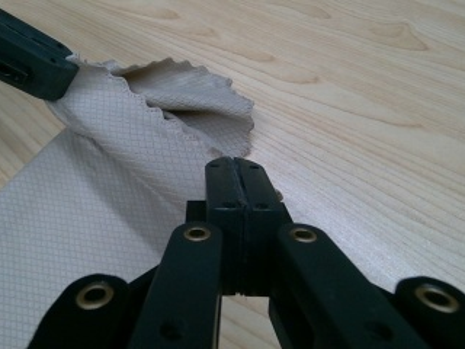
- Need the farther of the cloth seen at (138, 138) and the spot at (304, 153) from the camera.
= spot at (304, 153)
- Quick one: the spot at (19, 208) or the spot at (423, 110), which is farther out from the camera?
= spot at (423, 110)
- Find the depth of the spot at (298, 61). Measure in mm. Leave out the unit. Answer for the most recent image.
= 215
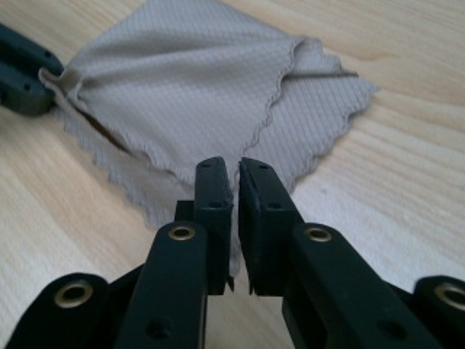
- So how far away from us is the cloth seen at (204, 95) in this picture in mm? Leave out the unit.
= 155
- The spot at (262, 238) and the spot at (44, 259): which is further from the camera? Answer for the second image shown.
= spot at (44, 259)
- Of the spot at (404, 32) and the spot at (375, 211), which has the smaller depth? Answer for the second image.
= spot at (375, 211)
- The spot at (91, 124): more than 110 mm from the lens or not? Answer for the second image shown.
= Yes.
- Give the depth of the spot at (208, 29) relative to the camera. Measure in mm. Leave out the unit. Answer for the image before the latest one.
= 231
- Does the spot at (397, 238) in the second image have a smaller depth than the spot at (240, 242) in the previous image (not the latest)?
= No.
